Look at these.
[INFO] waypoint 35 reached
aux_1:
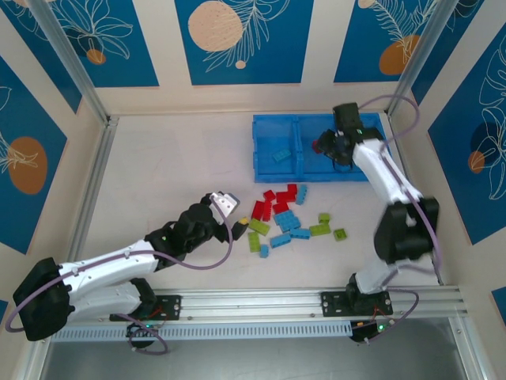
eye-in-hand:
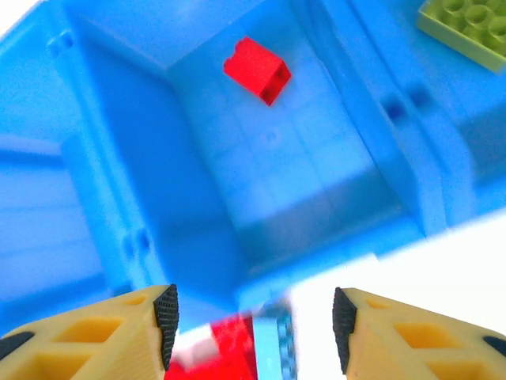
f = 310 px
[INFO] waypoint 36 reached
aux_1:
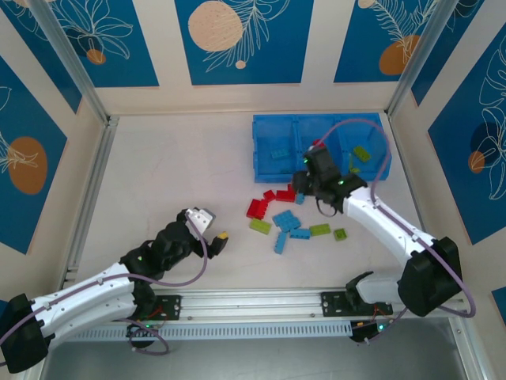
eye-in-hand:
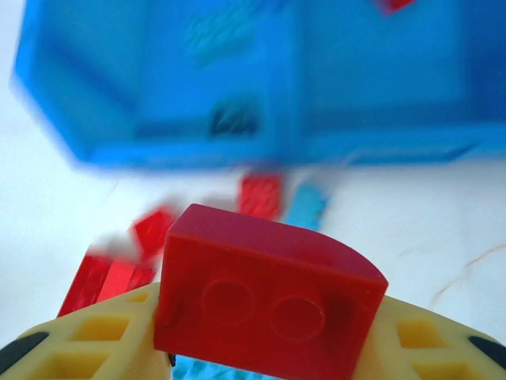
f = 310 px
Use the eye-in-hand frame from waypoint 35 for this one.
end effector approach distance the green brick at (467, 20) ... 0.165 metres
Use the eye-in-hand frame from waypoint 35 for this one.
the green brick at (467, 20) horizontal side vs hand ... Right
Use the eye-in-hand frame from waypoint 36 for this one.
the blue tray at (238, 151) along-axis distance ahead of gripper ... 0.127 metres
